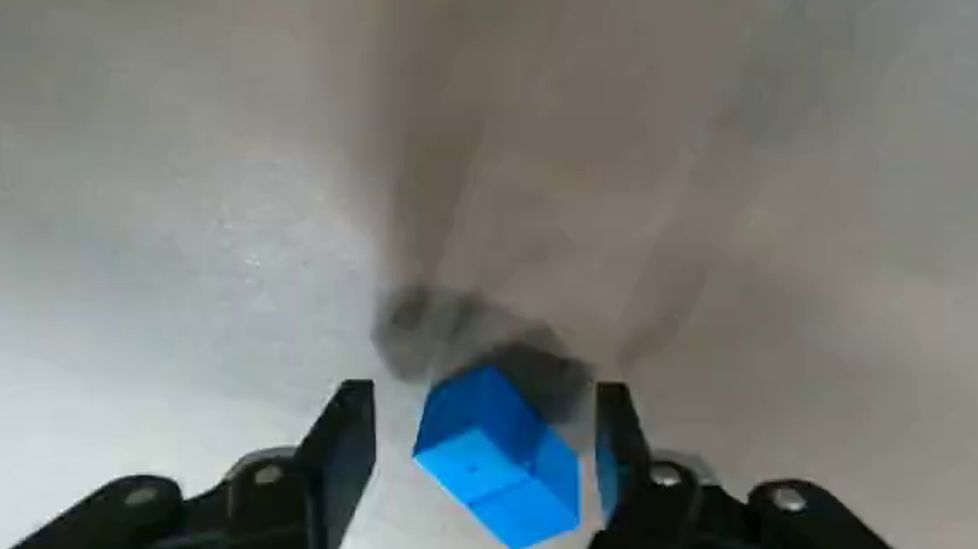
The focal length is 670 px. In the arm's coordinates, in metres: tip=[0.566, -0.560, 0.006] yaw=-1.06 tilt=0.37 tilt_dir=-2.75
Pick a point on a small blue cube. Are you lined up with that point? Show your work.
Small blue cube: pixel (493, 453)
Spot straight below the gripper: (487, 412)
Offset right in the picture ≈ 0.003 m
Offset up in the picture ≈ 0.003 m
Picture right, in the arm's axes = (cos(yaw), sin(yaw)) = (cos(-1.06), sin(-1.06)) = (0.489, -0.872)
Picture up, in the arm's axes = (-sin(yaw), cos(yaw)) = (0.872, 0.489)
Move = offset right × picture right + offset up × picture up = 0.003 × (0.489, -0.872) + 0.003 × (0.872, 0.489) = (0.004, -0.001) m
Target = tip + move = (0.566, -0.560) + (0.004, -0.001) = (0.570, -0.561) m
Distance to move = √(0.004² + (-0.001)²) = 0.004 m
Lined up (within 0.02 m)? 0.004 < 0.02, so yes
